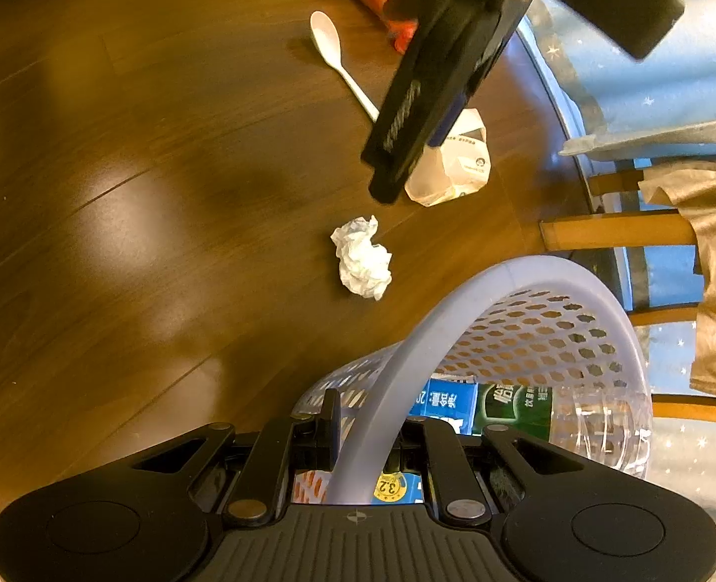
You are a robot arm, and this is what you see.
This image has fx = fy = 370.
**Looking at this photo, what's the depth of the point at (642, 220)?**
Approximately 407 millimeters

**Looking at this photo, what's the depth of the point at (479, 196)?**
Approximately 452 millimeters

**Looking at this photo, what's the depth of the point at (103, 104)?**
Approximately 203 millimeters

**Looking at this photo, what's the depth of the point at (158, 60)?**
Approximately 226 millimeters

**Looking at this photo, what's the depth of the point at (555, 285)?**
Approximately 145 millimeters

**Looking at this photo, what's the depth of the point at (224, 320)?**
Approximately 258 millimeters

